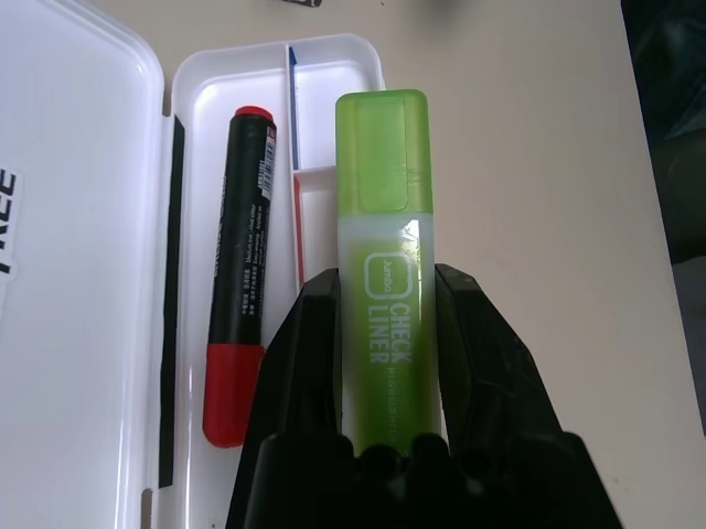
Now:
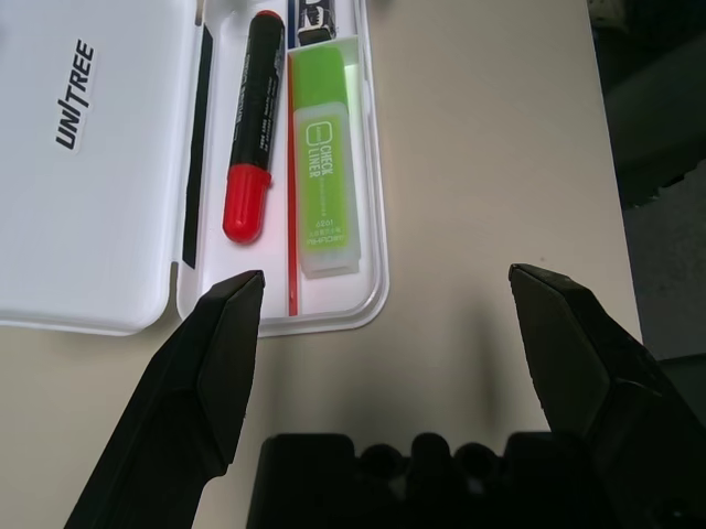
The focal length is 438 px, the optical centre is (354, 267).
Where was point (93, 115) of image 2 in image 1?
[17, 283]
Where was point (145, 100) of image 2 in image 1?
[95, 240]
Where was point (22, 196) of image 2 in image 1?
out of view
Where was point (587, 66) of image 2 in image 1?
[650, 227]
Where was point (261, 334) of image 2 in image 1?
out of view
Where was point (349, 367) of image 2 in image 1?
out of view
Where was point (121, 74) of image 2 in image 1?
[61, 207]
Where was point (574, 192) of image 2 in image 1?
[644, 396]
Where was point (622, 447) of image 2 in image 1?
on the gripper
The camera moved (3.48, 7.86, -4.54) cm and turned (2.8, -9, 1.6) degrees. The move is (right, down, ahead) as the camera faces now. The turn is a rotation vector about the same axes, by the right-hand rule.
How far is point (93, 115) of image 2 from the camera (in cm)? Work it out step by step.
Match in image 1: (17, 283)
Lens distortion: small
With the camera's turn undone = (17, 283) rotated by (-2.8, 9, -1.6) degrees = (115, 310)
Disparity in y = 310 - 115 = 195 px
Pixels from centre = 310 - 267 = 43 px
Depth = (focal length * move down - pixels from centre * move ahead) / disparity = (438 * 7.86 - 43 * (-4.54)) / 195 = (3442.68 - (-195.22)) / 195 = 3637.9 / 195 = 18.7 cm
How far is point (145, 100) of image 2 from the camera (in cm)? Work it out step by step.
Match in image 1: (95, 240)
Lens distortion: small
With the camera's turn undone = (95, 240) rotated by (-2.8, 9, -1.6) degrees = (181, 268)
Disparity in y = 268 - 100 = 168 px
Pixels from centre = 268 - 267 = 1 px
Depth = (focal length * move down - pixels from centre * move ahead) / disparity = (438 * 7.86 - 1 * (-4.54)) / 168 = (3442.68 - (-4.54)) / 168 = 3447.22 / 168 = 20.5 cm
